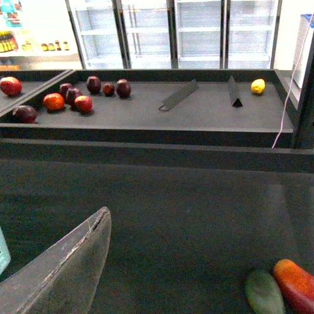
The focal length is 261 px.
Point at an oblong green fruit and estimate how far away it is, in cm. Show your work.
Pixel: (264, 293)
Opposite edges: (247, 299), (279, 288)
Apparent size = √((279 - 247)² + (299 - 288)²) = 34 px
Actual size ≈ 5.9 cm
Depth = focal length · actual size / apparent size = 261 · 5.9 / 34 = 45.3 cm
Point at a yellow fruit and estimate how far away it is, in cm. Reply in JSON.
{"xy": [258, 85], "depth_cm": 130.7}
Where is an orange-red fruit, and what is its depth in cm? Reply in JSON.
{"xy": [302, 287], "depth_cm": 45.1}
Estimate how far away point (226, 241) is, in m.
0.59
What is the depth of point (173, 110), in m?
1.18
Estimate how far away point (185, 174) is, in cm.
80.4
